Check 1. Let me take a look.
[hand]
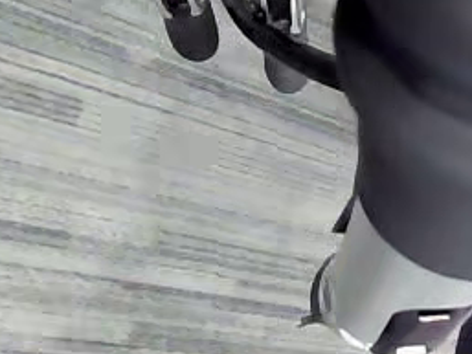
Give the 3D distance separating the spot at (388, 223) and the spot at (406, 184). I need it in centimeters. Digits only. 1.1
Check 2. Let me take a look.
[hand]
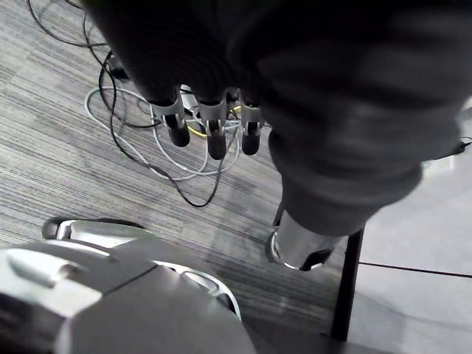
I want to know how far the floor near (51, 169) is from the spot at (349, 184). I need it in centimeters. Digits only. 69.2
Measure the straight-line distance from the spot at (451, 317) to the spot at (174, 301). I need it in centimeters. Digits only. 67.8
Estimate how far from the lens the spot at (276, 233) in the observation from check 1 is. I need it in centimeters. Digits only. 68.5
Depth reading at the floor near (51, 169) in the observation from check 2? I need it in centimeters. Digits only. 54.5
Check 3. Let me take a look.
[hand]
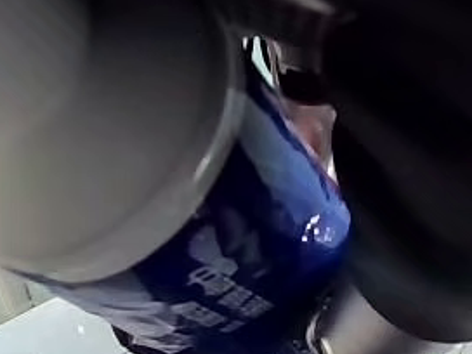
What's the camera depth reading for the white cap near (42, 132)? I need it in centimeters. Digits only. 6.9
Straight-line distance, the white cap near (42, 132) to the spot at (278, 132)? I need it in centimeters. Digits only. 3.3
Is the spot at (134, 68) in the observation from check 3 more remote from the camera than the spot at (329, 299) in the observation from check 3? No.
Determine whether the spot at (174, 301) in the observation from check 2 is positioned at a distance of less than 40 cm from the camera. Yes.
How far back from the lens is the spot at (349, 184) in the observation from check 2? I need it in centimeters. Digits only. 7.3
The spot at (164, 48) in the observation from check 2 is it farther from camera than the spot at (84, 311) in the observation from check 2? No.
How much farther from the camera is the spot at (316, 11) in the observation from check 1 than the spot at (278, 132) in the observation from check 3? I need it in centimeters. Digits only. 56.5
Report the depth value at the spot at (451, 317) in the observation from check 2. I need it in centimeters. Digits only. 51.5
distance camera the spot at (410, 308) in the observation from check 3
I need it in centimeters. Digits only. 8.1
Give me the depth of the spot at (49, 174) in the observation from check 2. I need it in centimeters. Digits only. 54.3
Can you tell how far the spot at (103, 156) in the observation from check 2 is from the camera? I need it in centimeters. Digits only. 59.2
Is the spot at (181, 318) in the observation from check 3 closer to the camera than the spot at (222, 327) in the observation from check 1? Yes.
